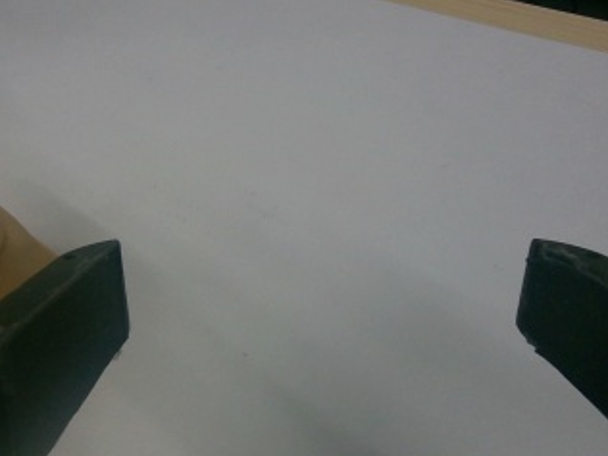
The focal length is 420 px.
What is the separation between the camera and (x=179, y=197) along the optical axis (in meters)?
0.221

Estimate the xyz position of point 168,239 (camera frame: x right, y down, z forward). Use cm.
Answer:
(-6.8, 0.6, 20.5)

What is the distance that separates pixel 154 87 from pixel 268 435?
233mm

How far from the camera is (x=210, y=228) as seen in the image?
8.21 inches

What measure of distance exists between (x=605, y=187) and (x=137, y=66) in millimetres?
301

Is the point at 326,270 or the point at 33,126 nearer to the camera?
the point at 326,270

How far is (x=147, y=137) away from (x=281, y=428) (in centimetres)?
18.3

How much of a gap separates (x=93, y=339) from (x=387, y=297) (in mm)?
133

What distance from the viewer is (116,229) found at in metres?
0.209

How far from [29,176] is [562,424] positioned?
282mm

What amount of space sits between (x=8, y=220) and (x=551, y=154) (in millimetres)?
260

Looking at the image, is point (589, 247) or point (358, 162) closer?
point (589, 247)

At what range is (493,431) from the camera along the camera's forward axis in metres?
0.153

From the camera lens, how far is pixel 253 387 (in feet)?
0.532

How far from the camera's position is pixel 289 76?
28.4cm

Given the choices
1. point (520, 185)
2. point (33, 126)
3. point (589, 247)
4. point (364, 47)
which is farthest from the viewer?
point (364, 47)

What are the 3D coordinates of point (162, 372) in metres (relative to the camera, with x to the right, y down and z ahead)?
(-0.057, 0.058, 0.166)

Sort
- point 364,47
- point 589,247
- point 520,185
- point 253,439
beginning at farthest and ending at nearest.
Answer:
point 364,47
point 520,185
point 589,247
point 253,439

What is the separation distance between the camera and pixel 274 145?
24.4 cm

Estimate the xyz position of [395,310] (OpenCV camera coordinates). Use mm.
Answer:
(39, 35, 181)

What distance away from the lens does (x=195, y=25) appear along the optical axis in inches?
12.95

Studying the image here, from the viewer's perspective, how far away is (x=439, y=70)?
0.285 meters
